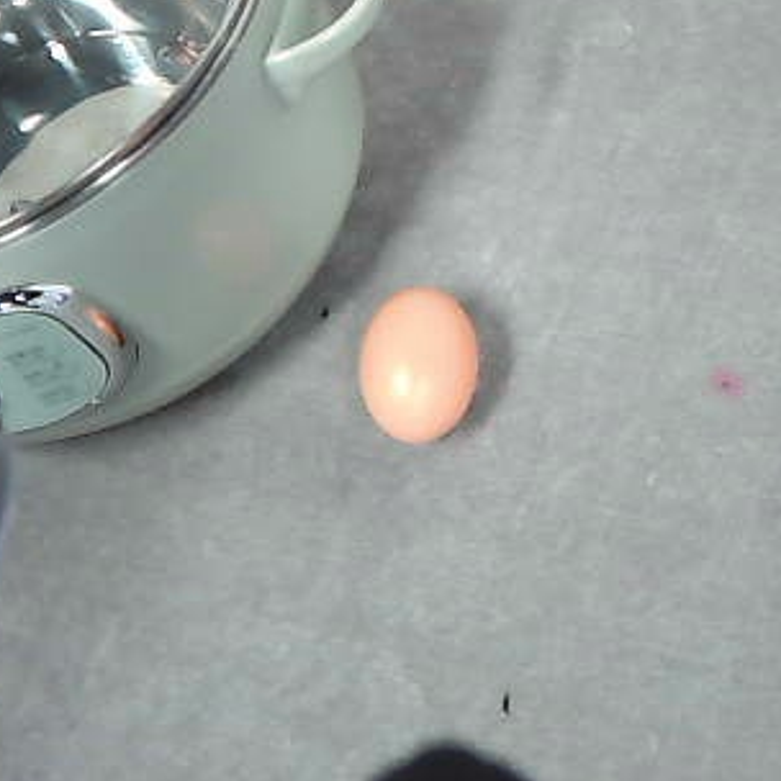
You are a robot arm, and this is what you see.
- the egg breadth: 0.042m.
